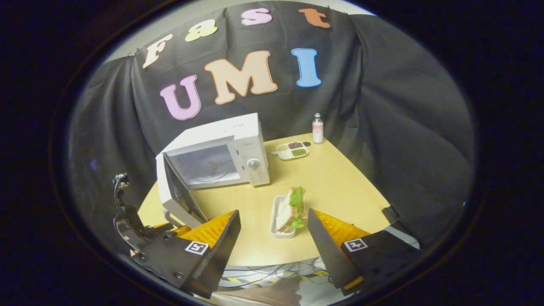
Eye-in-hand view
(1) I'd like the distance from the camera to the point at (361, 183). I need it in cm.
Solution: 44.6
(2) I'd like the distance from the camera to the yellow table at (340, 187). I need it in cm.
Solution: 46.3
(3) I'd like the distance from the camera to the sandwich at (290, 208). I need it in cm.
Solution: 30.6
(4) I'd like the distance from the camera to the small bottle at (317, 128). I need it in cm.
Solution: 71.1
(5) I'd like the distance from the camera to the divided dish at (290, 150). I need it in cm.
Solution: 73.5
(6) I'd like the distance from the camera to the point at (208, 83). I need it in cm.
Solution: 59.4
